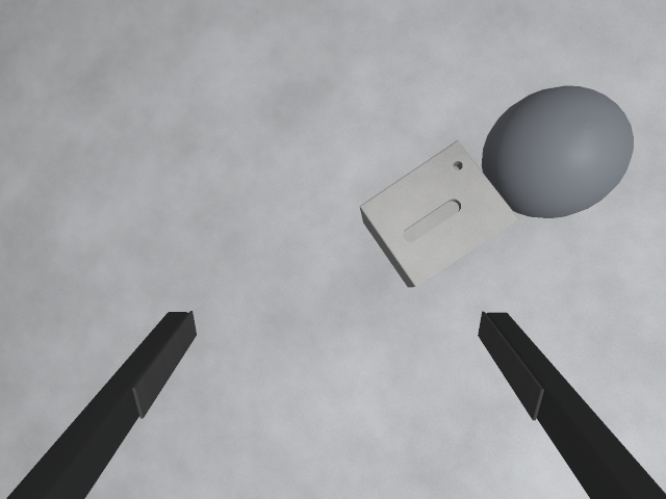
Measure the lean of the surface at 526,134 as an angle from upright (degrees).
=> 50 degrees
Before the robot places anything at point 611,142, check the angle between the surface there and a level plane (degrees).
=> 23 degrees
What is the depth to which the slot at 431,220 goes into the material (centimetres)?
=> 0.4 cm
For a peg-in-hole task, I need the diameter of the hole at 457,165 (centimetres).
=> 0.5 cm
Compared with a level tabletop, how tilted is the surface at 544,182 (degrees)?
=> 50 degrees
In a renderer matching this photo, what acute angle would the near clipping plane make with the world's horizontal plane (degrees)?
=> 10 degrees
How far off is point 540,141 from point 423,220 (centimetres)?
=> 6.3 cm
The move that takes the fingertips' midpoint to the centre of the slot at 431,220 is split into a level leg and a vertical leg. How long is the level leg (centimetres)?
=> 6.4 cm
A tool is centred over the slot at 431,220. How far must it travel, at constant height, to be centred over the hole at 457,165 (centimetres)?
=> 3.1 cm
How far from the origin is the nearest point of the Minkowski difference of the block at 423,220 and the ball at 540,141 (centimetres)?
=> 0.5 cm
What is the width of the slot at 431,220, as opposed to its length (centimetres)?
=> 0.7 cm
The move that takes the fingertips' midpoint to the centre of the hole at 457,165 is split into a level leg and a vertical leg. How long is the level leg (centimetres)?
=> 9.5 cm
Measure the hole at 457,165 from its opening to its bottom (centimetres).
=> 0.7 cm
